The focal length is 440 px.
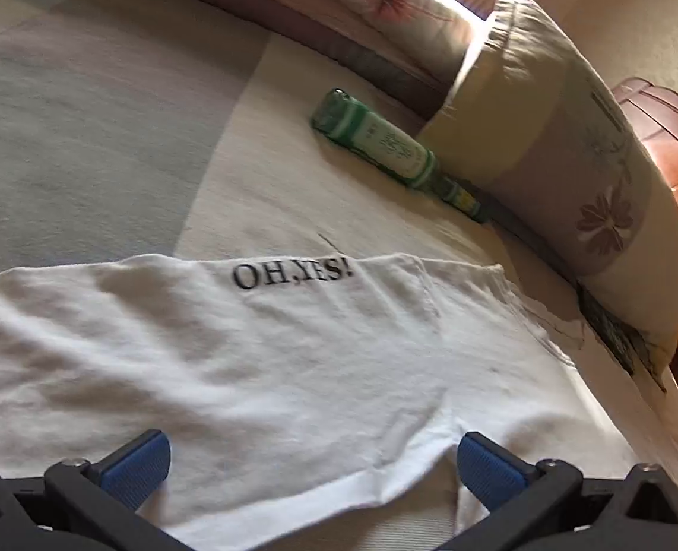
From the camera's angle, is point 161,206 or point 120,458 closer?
point 120,458

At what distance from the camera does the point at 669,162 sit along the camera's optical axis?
1.116 m

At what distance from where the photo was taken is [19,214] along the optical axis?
0.569 ft

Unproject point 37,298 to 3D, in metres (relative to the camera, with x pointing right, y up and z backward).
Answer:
(-0.123, -0.006, -0.151)

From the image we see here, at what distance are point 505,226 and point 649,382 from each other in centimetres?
41.8

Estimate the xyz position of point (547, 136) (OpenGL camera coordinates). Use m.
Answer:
(0.265, 0.183, -0.504)

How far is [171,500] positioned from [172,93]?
30.9 centimetres

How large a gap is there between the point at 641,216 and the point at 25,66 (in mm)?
773

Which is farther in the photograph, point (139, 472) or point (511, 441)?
point (511, 441)

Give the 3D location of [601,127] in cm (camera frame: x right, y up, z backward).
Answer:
(37.2, 22.0, -52.7)

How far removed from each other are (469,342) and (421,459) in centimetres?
13.9

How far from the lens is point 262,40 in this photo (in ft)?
1.828

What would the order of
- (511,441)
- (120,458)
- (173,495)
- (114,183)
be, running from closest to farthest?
(120,458) → (173,495) → (114,183) → (511,441)

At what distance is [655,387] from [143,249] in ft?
2.725

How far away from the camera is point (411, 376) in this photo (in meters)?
0.261

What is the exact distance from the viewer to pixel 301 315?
23.8 cm

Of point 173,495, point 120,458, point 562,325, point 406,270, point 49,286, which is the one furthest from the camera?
point 562,325

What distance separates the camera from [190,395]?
6.57 inches

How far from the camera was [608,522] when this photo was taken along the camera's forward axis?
6.2cm

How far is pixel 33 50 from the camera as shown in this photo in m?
0.266

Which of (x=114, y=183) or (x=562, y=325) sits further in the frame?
(x=562, y=325)

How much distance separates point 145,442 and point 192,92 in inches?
12.35

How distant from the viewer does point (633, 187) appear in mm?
555
